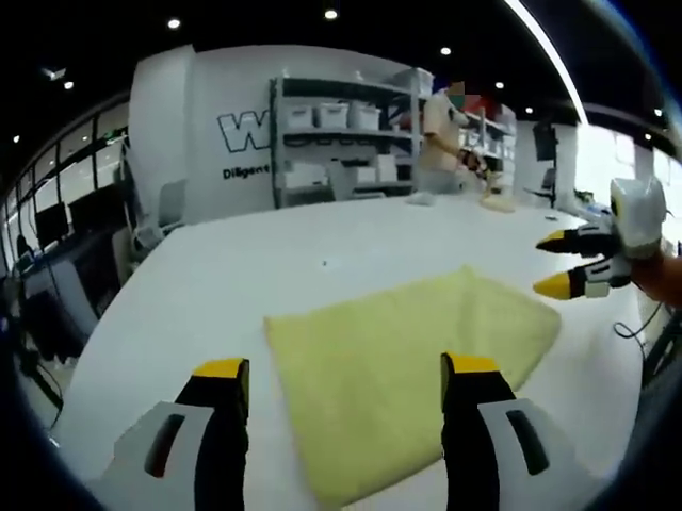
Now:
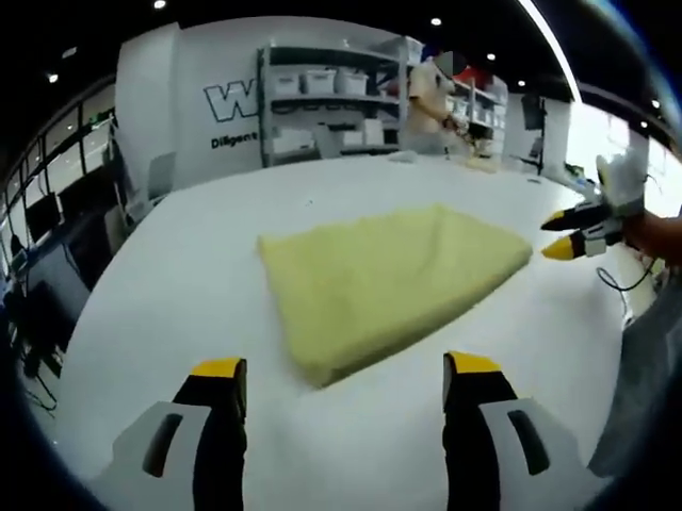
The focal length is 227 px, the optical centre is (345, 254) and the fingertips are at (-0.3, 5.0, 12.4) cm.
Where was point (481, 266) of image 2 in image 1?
[513, 351]
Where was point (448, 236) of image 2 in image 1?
[477, 315]
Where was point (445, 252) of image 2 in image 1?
[476, 335]
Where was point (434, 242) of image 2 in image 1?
[463, 320]
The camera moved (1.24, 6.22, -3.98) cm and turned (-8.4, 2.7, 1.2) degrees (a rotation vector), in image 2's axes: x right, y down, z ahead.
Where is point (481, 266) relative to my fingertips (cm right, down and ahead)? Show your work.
Match in image 1: (513, 351)
Lens distortion: too large to triangulate
Estimated depth: about 24.8 cm
Right of the camera: about 16.9 cm
Down from the camera: about 1.5 cm
From the fingertips = (right, down, depth) - fingertips = (16.9, 1.5, 24.8) - (-0.3, 5.0, 12.4) = (17.2, -3.5, 12.4) cm
If I closed now, would that point be between the fingertips? no
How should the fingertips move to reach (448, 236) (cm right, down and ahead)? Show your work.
Match in image 1: (477, 315)
Lens distortion: too large to triangulate
Estimated depth: about 31.2 cm
Right of the camera: about 15.2 cm
Down from the camera: about -2.7 cm
From the fingertips = (right, down, depth) - fingertips = (15.2, -2.7, 31.2) - (-0.3, 5.0, 12.4) = (15.5, -7.7, 18.8) cm
If I closed now, would that point be between the fingertips? no
